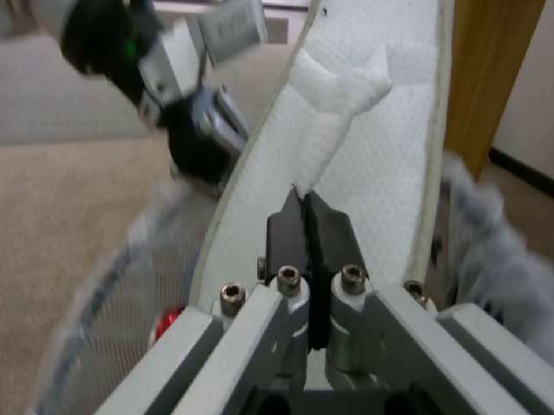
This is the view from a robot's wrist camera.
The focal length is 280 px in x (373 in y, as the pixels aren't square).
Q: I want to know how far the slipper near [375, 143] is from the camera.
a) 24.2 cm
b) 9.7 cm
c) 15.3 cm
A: c
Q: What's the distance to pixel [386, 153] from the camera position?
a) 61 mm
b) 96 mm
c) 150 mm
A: c
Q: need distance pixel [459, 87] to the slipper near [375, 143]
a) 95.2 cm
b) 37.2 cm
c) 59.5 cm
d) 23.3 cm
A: a
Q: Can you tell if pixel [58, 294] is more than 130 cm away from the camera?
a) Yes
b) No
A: b
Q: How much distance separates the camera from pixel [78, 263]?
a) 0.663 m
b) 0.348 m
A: a
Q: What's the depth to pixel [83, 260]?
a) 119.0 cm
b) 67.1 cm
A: b
